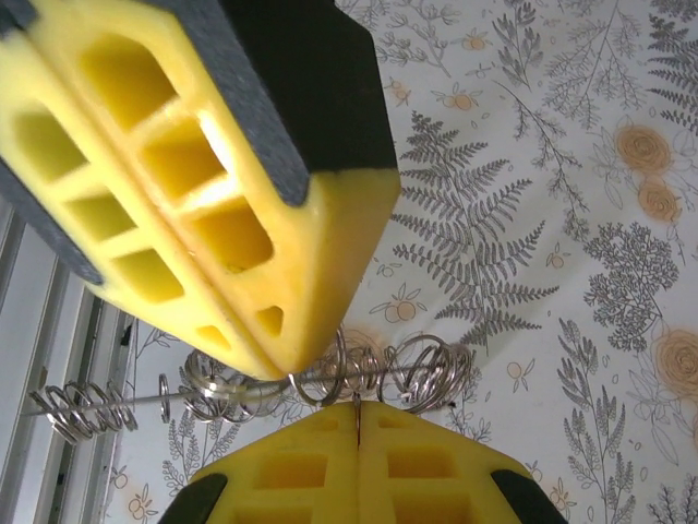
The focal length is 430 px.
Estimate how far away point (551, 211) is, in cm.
26.9
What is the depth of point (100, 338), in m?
0.228
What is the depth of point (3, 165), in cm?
6.4
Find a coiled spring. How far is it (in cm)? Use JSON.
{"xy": [408, 376], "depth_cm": 22.4}
